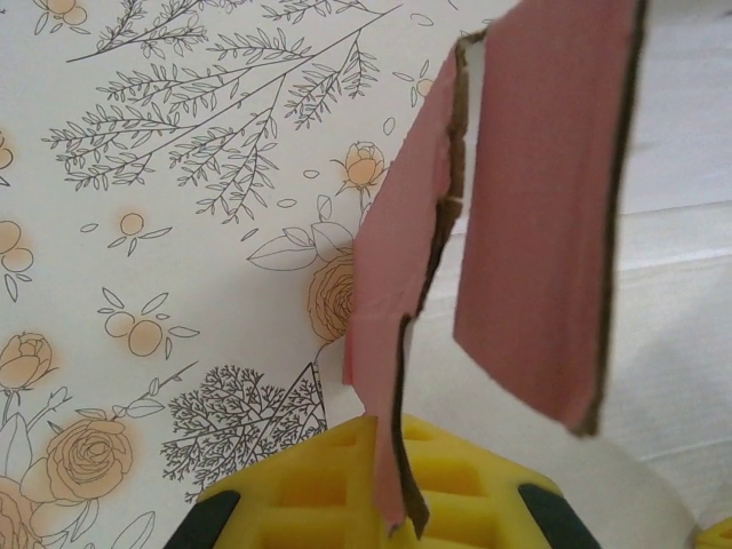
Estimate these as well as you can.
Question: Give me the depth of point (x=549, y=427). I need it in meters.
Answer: Its depth is about 0.176 m.

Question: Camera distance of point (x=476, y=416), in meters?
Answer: Around 0.172 m.

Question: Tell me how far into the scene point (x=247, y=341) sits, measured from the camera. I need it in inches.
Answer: 6.4 in or so.

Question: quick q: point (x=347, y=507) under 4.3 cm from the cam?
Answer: nope

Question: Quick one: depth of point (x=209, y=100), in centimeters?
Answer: I'd estimate 17.7 cm.

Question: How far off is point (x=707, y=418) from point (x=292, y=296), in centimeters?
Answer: Close to 18.2 cm.

